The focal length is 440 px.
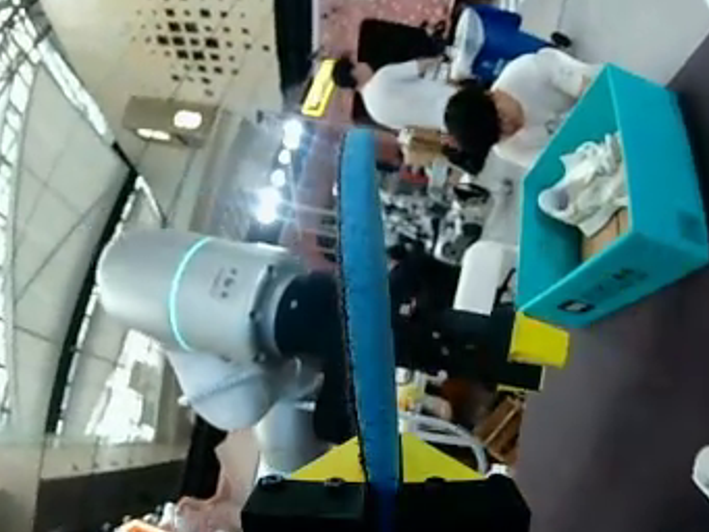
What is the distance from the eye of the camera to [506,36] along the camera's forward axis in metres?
2.782

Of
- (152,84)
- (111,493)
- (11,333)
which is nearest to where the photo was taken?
(11,333)

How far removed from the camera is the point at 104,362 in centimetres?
547.8

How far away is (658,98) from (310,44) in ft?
23.025

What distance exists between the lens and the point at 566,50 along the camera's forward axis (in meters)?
2.821

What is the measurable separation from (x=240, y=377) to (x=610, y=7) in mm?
3107

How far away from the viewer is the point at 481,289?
1700 millimetres

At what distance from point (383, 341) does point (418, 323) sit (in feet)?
0.606

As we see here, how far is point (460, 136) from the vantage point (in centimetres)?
136.5

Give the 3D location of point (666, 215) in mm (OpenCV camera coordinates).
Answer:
(374, -64, 430)

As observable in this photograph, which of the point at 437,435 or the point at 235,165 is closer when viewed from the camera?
the point at 437,435

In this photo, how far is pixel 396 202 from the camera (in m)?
4.885

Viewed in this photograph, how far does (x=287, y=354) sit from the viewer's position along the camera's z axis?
1.008 feet

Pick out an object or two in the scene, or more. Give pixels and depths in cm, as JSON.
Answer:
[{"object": "insole", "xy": [362, 285], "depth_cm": 8.4}]

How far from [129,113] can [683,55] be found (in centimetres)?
708.3

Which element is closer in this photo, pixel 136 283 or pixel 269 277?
pixel 269 277

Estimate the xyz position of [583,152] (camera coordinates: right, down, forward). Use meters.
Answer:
(0.376, -0.191, 0.639)

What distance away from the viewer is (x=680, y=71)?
0.508m
